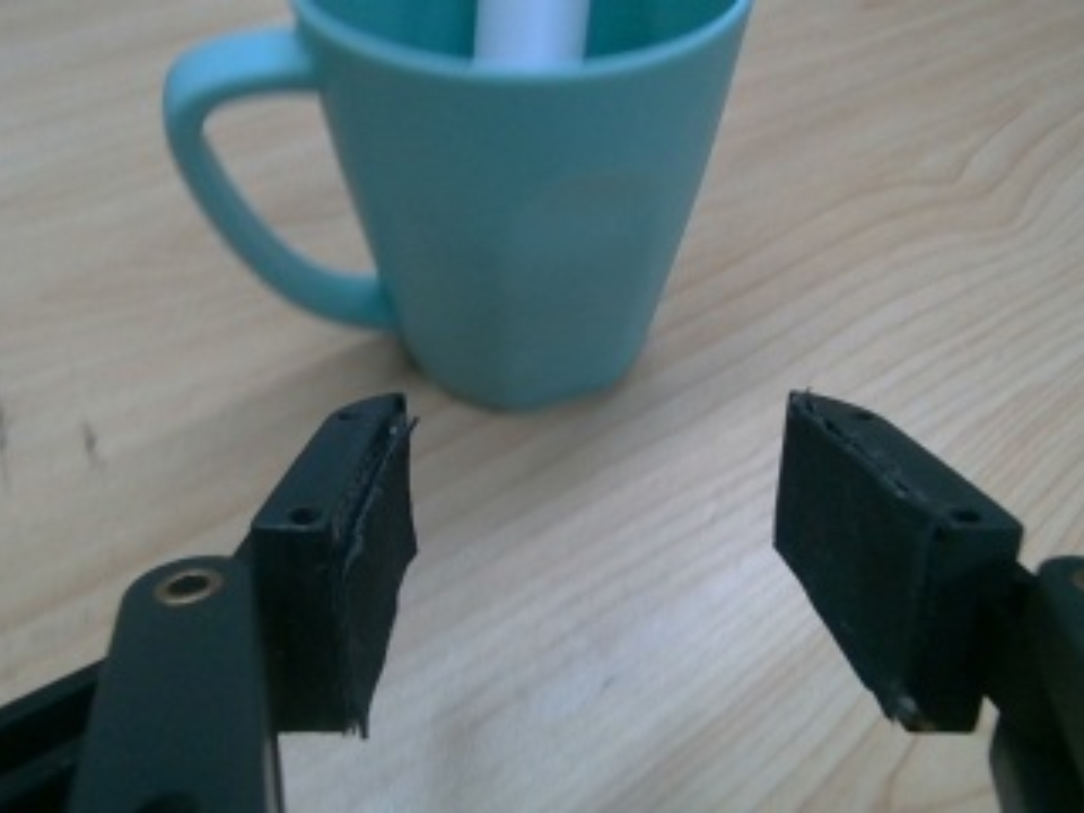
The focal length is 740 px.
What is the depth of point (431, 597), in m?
0.169
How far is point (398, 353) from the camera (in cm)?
21.2
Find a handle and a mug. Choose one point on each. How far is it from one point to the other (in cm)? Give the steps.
Handle: pixel (252, 62), depth: about 13.6 cm
Mug: pixel (519, 171), depth: about 13.2 cm
Difference in the image plane: about 5.5 cm
Depth difference = 13.6 - 13.2 = 0.4 cm
Distance = sqrt(difference in the image plane^2 + depth difference^2) = sqrt(5.5^2 + 0.4^2) = 5.5 cm
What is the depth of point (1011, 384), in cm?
20.5
